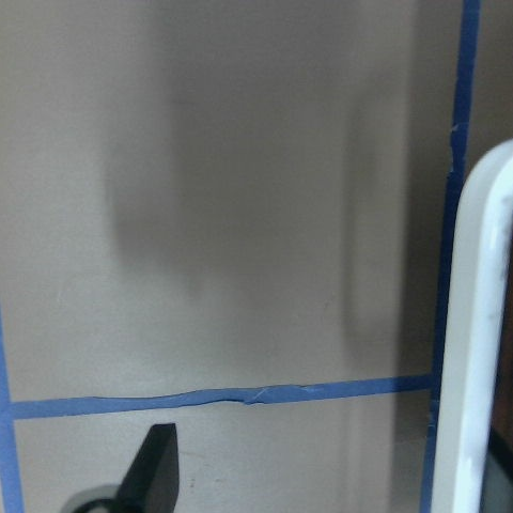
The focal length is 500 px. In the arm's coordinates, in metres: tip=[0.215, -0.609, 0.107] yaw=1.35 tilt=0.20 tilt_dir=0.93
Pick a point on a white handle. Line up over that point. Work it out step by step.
White handle: at (497, 184)
Spot straight below the gripper: (262, 326)
Error right in the image ≈ 0.053 m
Error up in the image ≈ 0.080 m
Image right, in the arm's axes = (cos(yaw), sin(yaw)) = (cos(1.35), sin(1.35)) = (0.219, 0.976)
Image up, in the arm's axes = (-sin(yaw), cos(yaw)) = (-0.976, 0.219)
Move = error right × image right + error up × image up = 0.053 × (0.219, 0.976) + 0.080 × (-0.976, 0.219) = (-0.066, 0.069) m
Goal = tip + move = (0.215, -0.609) + (-0.066, 0.069) = (0.149, -0.540) m
Length of the move = √((-0.066)² + 0.069²) = 0.095 m
Lined up to begin with (within 0.02 m)? 0.095 ≥ 0.02, so no
